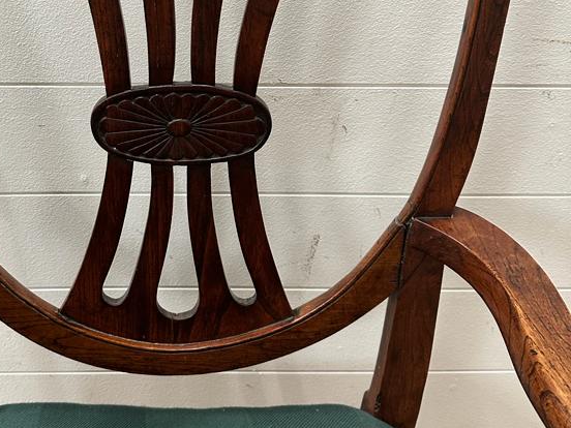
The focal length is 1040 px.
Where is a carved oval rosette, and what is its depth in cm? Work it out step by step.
Pixel: (180, 124)
Endpoints: (91, 124), (269, 124)
Size in pixels = 269 − 91 = 178 px
True size ≈ 14.3 cm
Distance = focal length × true size / size in pixels = 1040 × 14.3 / 178 = 83.6 cm
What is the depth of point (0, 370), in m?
1.184
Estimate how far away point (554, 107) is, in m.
1.024
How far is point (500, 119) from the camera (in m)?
1.031
